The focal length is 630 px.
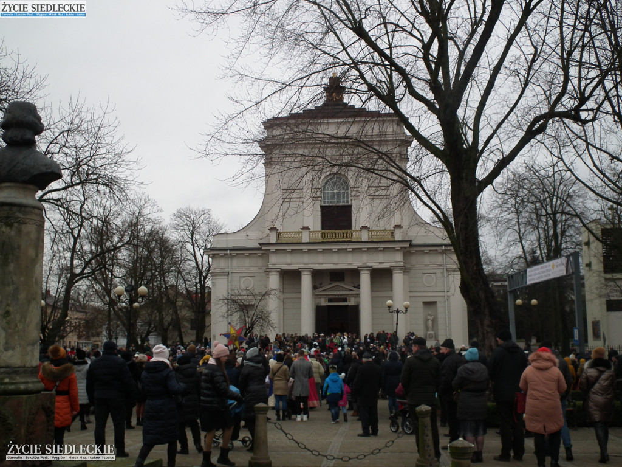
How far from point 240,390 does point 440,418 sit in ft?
17.8

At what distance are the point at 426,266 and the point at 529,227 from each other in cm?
810

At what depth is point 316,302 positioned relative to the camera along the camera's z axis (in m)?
42.7

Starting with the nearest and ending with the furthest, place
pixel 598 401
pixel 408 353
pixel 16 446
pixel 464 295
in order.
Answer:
pixel 16 446, pixel 598 401, pixel 464 295, pixel 408 353

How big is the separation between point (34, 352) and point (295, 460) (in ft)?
16.8

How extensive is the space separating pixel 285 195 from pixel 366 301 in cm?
2479

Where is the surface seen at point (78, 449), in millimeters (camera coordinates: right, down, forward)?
(-3370, 3124, 9117)

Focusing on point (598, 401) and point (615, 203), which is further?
point (615, 203)

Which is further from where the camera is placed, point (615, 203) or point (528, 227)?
point (528, 227)

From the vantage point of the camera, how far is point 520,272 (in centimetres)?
1844

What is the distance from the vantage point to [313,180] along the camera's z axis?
1598 cm

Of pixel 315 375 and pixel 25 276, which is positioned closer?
pixel 25 276

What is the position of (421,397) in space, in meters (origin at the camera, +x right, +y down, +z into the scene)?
(1.80, 2.67, 10.23)

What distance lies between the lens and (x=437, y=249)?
1667 inches

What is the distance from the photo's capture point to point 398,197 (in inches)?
666

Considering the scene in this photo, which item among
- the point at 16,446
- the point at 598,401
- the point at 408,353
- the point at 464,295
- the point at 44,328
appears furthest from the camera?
the point at 44,328

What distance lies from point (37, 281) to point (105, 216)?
20.8 m

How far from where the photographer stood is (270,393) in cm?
1864

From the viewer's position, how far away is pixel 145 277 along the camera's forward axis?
158 ft

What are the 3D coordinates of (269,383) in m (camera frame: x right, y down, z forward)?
(-1.14, 4.17, 17.55)

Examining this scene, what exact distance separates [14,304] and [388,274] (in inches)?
1485

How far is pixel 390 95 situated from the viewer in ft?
49.2

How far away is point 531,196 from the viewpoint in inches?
1061
